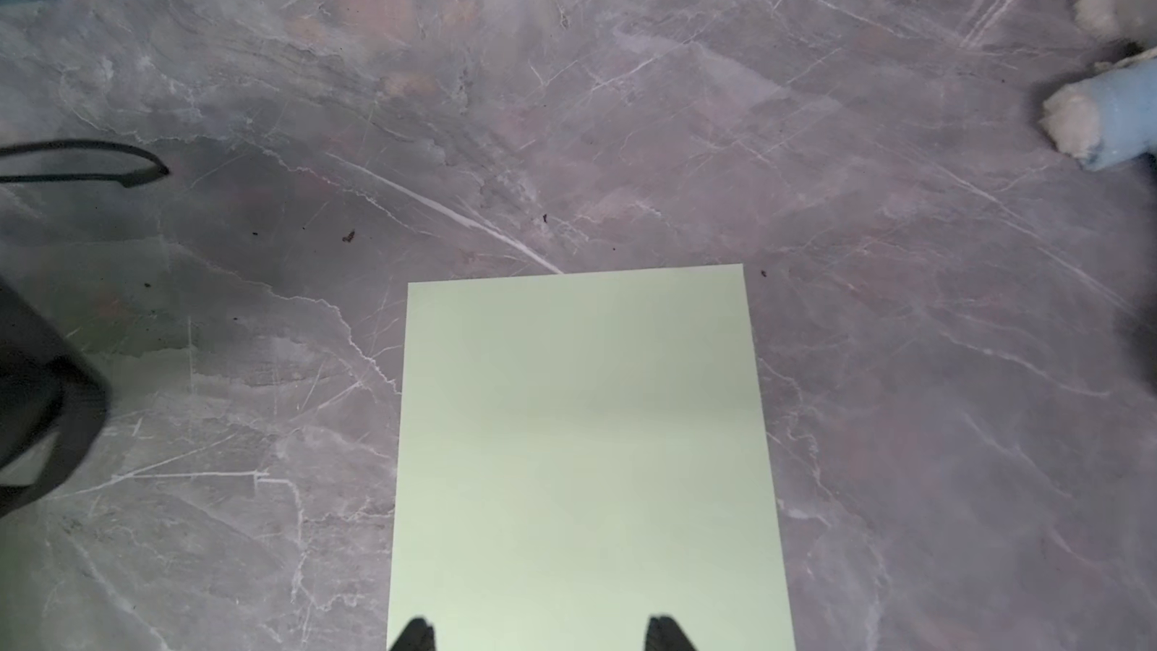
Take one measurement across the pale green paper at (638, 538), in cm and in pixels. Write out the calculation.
Actual span ≈ 20.8 cm
Endpoints: (392, 562), (776, 526)
Span in the image = √((776 − 392)² + (562 − 526)²) = 386 px
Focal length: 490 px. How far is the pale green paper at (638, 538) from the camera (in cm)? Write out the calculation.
Distance = focal length × actual span ÷ span in the image = 490 × 20.8 ÷ 386 = 26.4 cm
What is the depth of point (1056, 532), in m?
0.24
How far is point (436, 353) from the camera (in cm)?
29.9
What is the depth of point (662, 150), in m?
0.32
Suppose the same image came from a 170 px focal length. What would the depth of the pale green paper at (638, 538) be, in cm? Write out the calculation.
Distance = focal length × actual span ÷ span in the image = 170 × 20.8 ÷ 386 = 9.2 cm
